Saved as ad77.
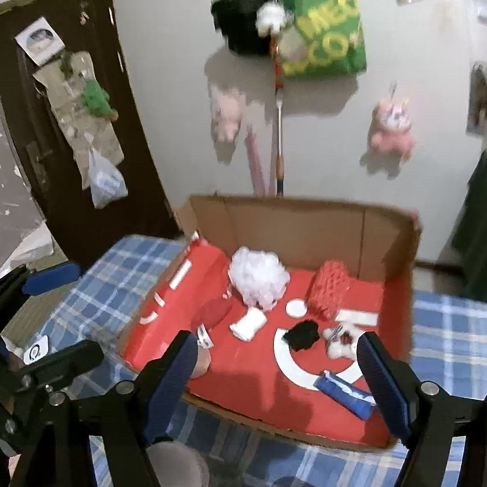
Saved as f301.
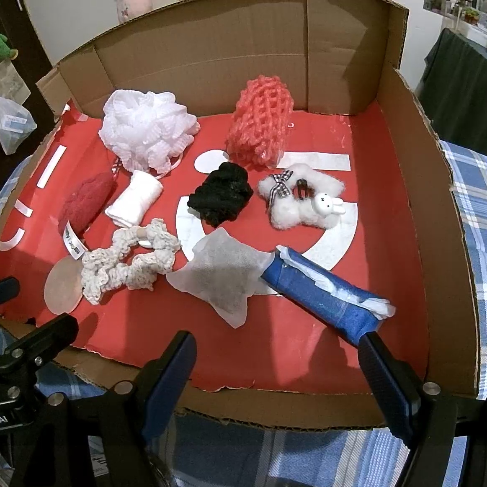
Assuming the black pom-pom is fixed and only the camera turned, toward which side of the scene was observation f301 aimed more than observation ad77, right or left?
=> Right
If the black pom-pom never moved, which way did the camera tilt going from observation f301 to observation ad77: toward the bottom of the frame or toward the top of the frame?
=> Toward the top of the frame
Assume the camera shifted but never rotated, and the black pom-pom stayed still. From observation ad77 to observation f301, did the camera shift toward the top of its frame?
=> No
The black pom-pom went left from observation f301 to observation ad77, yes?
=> No
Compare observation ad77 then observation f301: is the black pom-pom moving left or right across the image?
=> Left
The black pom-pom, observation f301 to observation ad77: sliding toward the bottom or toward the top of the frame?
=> Toward the bottom
